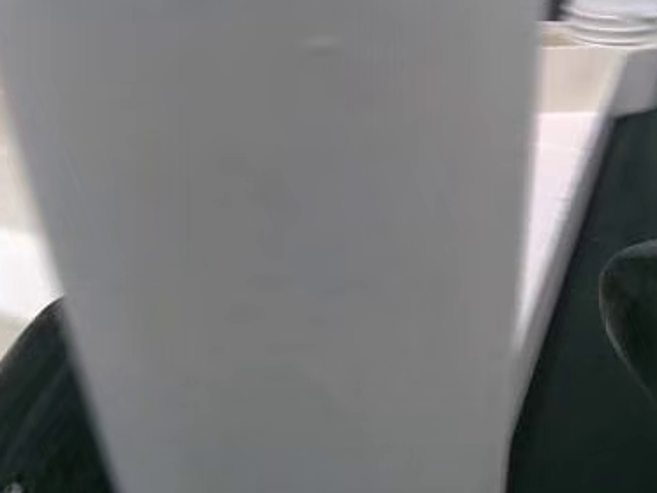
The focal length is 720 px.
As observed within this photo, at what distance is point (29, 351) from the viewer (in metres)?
0.069

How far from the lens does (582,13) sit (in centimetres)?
32.2

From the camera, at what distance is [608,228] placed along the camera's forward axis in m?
0.236

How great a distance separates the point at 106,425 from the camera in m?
0.069

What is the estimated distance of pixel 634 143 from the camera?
11.45 inches

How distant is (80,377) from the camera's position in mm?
67

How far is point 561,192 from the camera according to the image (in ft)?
0.752

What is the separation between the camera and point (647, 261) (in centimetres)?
8.7
